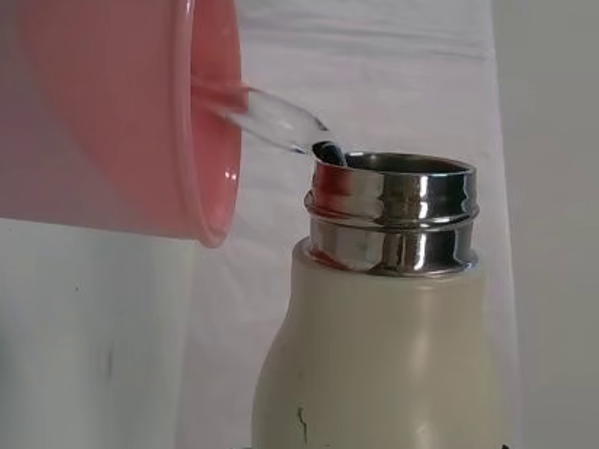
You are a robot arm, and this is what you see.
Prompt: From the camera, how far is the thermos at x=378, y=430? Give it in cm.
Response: ~12.9cm

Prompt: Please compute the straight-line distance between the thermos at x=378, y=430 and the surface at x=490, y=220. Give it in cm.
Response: ~48.0cm

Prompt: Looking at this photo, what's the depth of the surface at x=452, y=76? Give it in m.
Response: ~0.644m

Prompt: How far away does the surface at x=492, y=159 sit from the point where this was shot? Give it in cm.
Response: ~60.4cm

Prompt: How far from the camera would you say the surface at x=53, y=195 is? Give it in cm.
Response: ~12.5cm

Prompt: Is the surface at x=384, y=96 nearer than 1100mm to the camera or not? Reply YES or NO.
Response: YES

